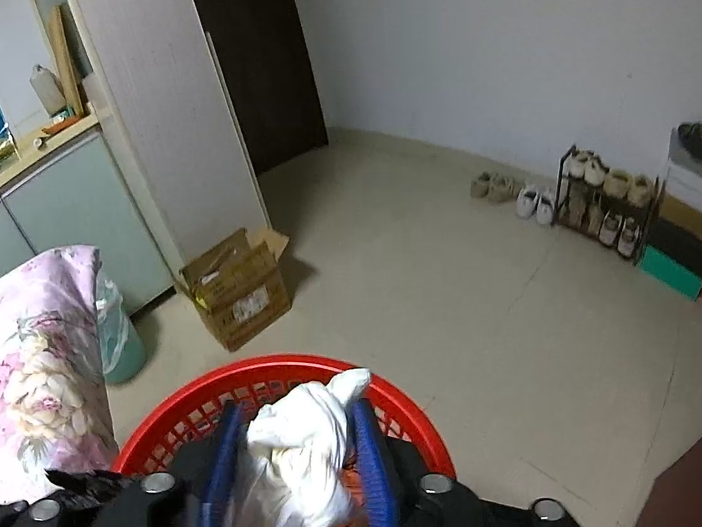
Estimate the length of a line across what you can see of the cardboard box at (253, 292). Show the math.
Real span ≈ 29.9 cm
Edges: (219, 243), (273, 320)
Span in the image = √((273 − 219)² + (320 − 243)²) = 94 px
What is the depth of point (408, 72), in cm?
157.6
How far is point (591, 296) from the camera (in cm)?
98.7
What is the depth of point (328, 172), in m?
1.960
